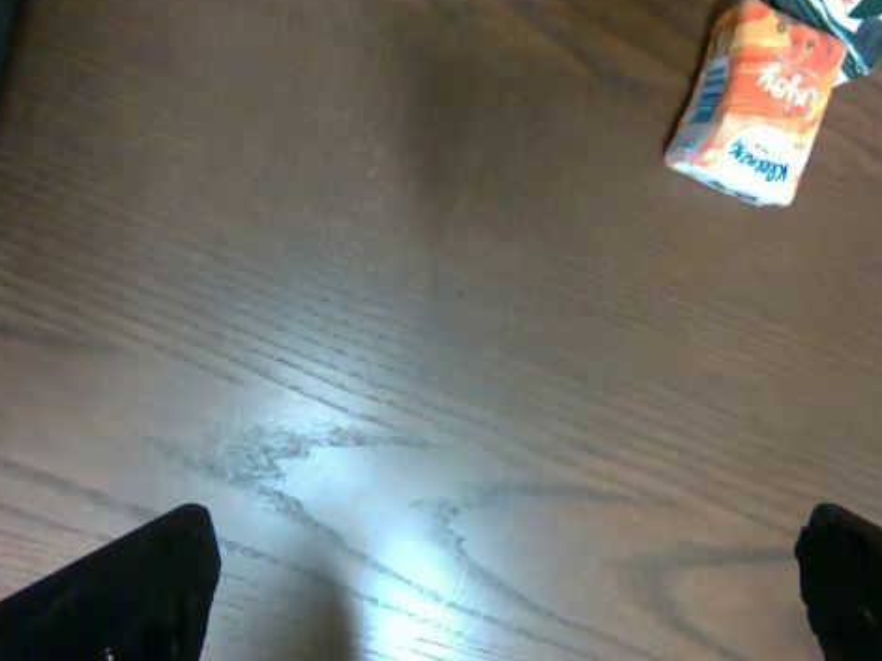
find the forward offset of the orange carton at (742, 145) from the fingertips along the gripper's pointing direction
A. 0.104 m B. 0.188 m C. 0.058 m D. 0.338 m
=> B.
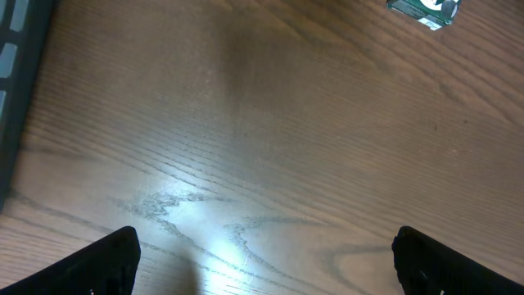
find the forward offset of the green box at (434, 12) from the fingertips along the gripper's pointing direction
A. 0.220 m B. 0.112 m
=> A.
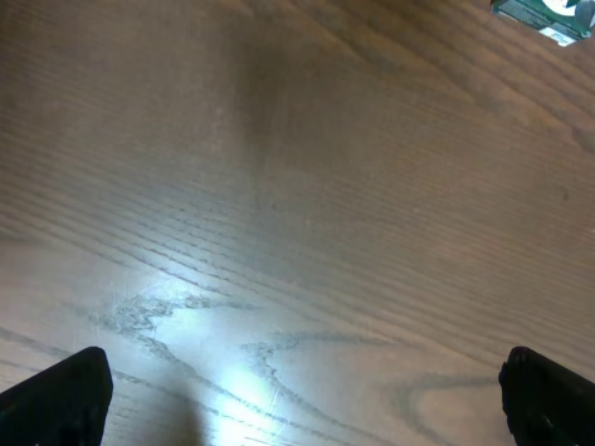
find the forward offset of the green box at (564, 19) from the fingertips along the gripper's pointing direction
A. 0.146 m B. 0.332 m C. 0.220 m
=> C.
